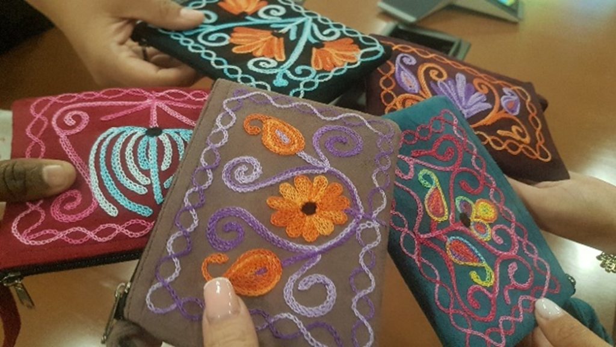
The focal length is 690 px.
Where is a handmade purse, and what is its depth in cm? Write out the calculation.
Location: (477, 102)
Opposite edges: (375, 35), (567, 171)
Span in pixels = √((567 - 375)² + (171 - 35)²) = 235 px
True span ≈ 13.0 cm
Depth = focal length × true span / span in pixels = 690 × 13.0 / 235 = 38.2 cm
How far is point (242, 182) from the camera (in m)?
0.28
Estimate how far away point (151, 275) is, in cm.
25.9
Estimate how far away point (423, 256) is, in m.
0.30
